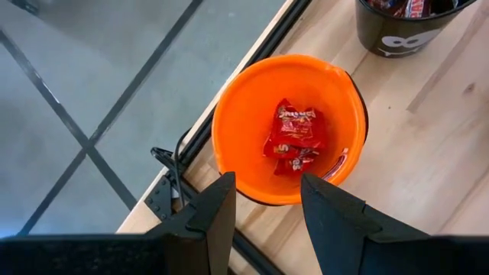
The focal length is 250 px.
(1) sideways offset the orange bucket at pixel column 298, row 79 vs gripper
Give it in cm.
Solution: 5.2 centimeters to the right
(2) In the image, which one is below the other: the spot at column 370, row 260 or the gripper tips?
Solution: the spot at column 370, row 260
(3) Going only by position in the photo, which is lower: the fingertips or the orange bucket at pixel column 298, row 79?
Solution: the fingertips
